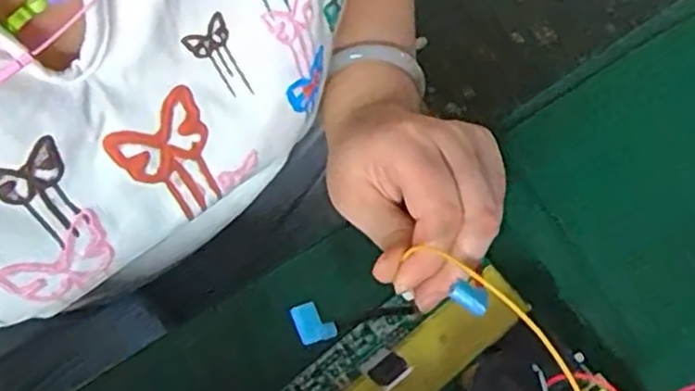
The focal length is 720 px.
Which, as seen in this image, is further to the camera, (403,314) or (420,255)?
(403,314)

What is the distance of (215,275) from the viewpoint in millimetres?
576

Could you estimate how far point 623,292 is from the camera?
351mm

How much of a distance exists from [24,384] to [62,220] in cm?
24.9

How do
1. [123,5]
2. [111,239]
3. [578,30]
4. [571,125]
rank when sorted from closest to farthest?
[123,5]
[111,239]
[571,125]
[578,30]

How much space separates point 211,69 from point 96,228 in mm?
79

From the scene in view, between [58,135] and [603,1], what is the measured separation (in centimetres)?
77.0

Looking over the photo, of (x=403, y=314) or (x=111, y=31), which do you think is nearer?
(x=111, y=31)

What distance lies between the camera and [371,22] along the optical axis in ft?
1.30

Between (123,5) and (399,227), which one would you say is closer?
(123,5)

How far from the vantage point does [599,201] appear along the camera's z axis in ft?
1.20

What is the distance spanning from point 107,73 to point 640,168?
268mm

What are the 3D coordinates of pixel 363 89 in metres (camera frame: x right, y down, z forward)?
(0.009, -0.056, 0.382)

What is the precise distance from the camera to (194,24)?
0.903ft

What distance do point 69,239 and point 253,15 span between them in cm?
11.4

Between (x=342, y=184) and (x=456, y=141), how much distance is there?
0.07 metres

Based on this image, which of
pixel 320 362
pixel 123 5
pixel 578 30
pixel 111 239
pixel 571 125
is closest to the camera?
pixel 123 5

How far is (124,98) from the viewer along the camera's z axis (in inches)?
10.79

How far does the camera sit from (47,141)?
0.26m

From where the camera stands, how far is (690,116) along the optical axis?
389 mm

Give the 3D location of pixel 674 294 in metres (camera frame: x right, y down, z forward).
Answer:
(0.161, 0.049, 0.353)

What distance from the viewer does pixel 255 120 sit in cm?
31.4

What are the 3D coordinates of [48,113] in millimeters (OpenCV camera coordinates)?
(-105, -29, 253)
